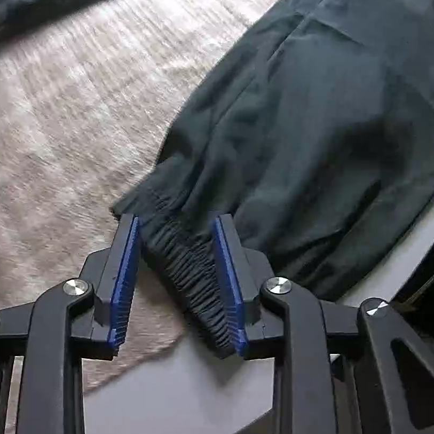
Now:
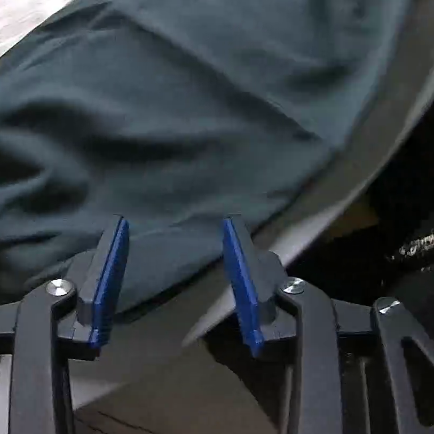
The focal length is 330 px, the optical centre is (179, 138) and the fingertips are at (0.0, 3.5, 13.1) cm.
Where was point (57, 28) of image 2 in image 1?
[273, 31]
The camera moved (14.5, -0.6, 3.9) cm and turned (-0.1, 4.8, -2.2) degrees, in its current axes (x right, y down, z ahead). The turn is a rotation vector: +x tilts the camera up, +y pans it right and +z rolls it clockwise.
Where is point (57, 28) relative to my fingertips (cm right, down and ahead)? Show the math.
In image 1: (273, 31)
Lens distortion: too large to triangulate
Depth by eye: about 21.4 cm
Right of the camera: about -8.6 cm
Down from the camera: about -7.9 cm
From the fingertips = (right, down, depth) - fingertips = (-8.6, -7.9, 21.4) - (0.0, 3.5, 13.1) = (-8.6, -11.4, 8.3) cm
Between the fingers? no
